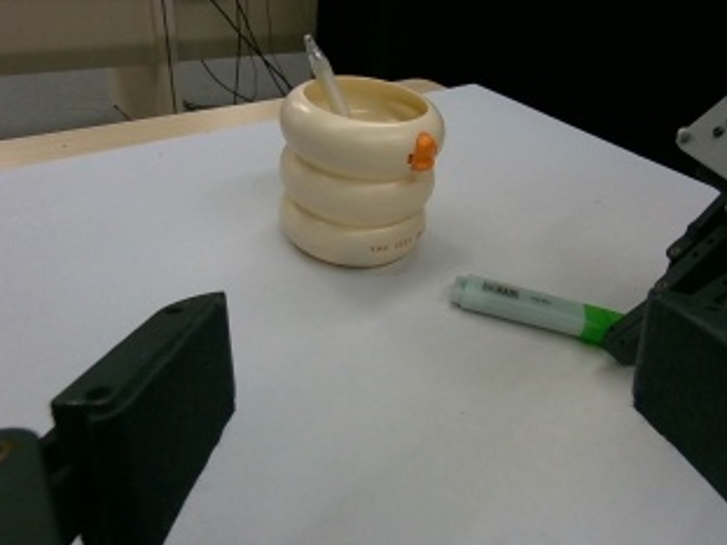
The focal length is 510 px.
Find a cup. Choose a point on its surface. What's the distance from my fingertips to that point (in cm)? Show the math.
Where the fingertips would meet: at (437, 314), depth ≈ 11.4 cm
Cup: at (358, 157), depth ≈ 28.4 cm
Forward = object depth − fingertip depth = 28.4 − 11.4 = 17.0 cm
Right of the fingertips ≈ -3.0 cm
Down from the fingertips ≈ -7.6 cm
Straight-line distance = √(forward² + right² + down²) = √(17.0² + (-3.0)² + (-7.6)²) = 18.9 cm
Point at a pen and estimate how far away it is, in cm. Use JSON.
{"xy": [583, 321], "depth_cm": 30.9}
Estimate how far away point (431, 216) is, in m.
0.41
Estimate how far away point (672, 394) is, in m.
0.09
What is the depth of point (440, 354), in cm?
28.9
